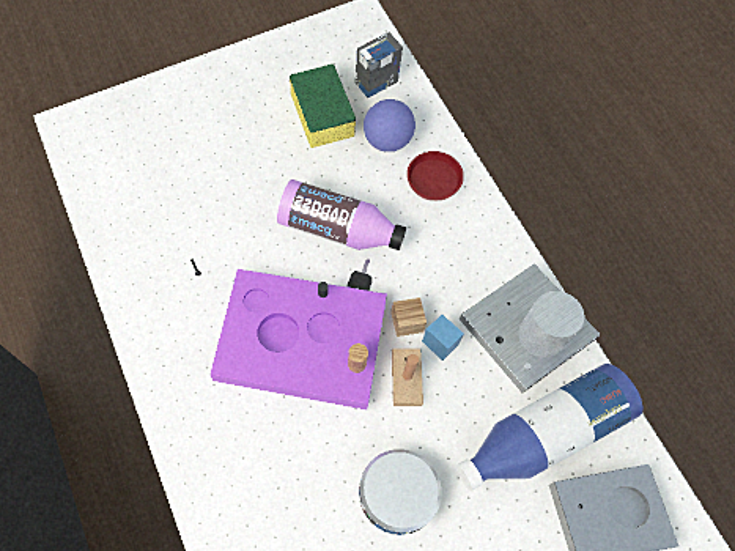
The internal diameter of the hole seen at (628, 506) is 0.042 meters.
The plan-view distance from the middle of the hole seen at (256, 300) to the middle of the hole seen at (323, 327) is 0.086 meters.
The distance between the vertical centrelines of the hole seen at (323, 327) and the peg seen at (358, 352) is 0.057 meters.
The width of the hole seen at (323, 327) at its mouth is 0.038 meters.
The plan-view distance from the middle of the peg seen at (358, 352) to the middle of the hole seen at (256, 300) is 0.140 meters.
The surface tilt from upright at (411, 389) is 90 deg.
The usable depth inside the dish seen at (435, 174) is 0.010 meters.
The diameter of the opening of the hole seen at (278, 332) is 0.049 meters.
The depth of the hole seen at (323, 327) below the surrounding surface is 0.005 meters.
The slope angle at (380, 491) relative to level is 0 deg.
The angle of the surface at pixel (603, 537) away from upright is 90 deg.
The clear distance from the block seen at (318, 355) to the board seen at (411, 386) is 0.017 meters.
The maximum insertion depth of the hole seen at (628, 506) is 0.009 meters.
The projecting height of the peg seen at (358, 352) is 0.039 meters.
